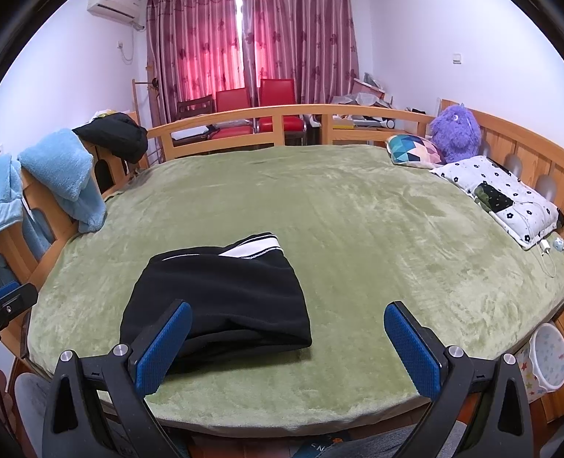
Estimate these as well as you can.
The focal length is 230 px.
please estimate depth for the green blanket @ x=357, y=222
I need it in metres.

That's 0.592 metres.

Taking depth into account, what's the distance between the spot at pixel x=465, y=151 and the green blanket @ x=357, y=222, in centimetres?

~95.3 centimetres

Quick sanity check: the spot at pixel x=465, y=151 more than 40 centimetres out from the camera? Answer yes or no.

Yes.

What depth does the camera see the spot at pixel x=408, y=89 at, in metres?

It's 1.487 metres away.

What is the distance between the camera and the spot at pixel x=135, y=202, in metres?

Its depth is about 0.816 metres.

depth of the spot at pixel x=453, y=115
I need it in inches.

Close to 34.9 inches.

